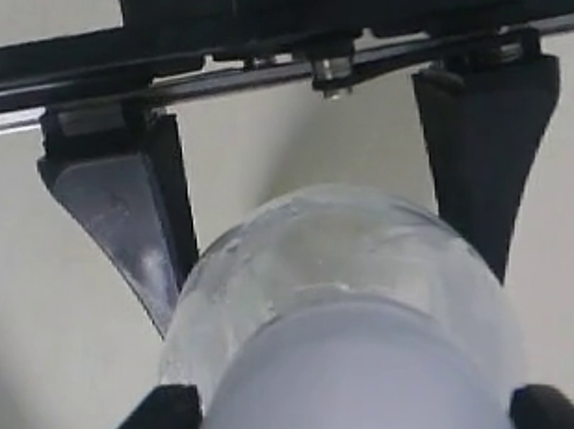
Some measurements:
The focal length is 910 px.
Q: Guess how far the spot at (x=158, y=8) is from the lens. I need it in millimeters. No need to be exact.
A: I'd estimate 180 mm.
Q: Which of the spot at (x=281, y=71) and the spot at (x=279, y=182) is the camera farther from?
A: The more distant is the spot at (x=279, y=182).
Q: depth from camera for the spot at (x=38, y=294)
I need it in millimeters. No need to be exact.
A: About 308 mm.
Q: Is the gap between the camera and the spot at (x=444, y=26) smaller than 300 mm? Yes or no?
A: Yes
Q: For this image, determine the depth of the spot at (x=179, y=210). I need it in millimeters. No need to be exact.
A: It's about 200 mm away.
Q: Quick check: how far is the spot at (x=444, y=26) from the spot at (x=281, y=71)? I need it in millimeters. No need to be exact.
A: Around 37 mm, point to point.
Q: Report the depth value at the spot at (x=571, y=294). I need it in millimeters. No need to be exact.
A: The camera is 374 mm from the spot at (x=571, y=294).
